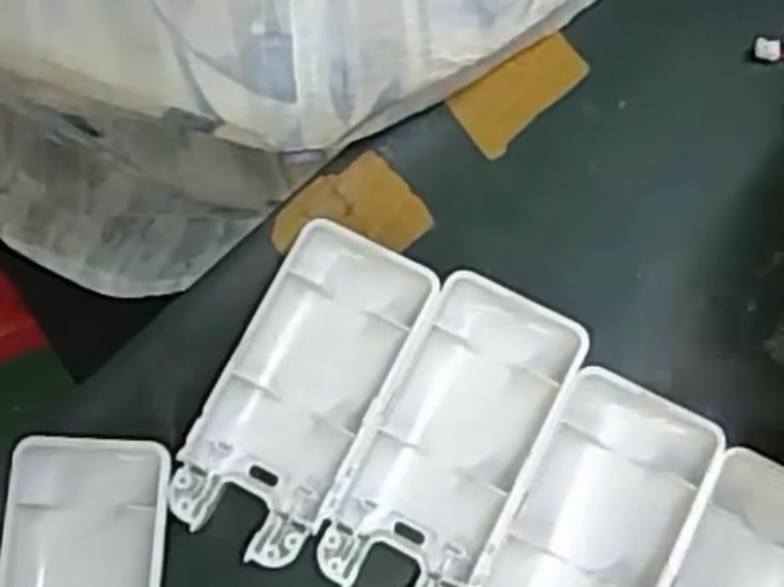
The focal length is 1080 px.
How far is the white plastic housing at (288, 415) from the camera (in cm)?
31.8
